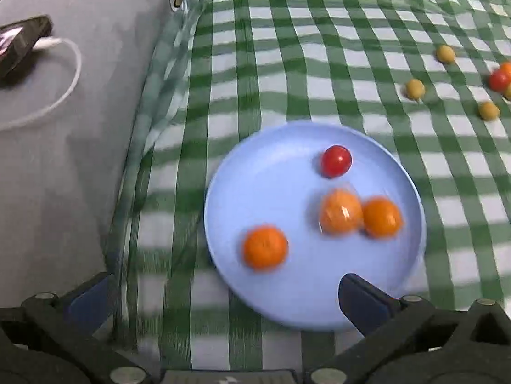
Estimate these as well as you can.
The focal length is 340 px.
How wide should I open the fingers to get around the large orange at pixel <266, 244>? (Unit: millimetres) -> 36 millimetres
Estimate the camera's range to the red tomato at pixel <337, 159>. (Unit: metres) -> It's about 0.307 metres away.
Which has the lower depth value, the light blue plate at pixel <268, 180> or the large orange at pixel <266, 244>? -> The large orange is nearer.
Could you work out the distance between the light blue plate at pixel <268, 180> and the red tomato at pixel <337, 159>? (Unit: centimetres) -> approx 6.8 centimetres
